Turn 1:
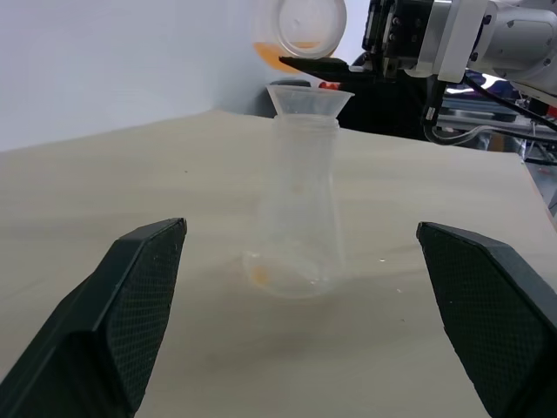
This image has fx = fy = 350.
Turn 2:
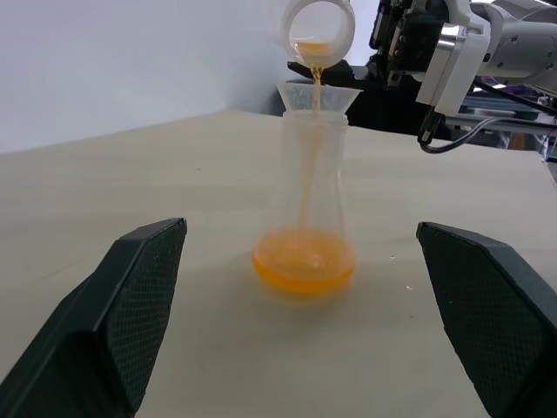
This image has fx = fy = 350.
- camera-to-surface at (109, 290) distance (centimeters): 6.1
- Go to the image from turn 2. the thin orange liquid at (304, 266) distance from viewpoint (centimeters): 26.9
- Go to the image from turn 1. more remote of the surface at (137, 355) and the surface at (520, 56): surface at (520, 56)
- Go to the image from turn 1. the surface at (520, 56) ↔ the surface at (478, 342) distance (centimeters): 26.1
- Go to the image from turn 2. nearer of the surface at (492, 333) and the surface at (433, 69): surface at (492, 333)
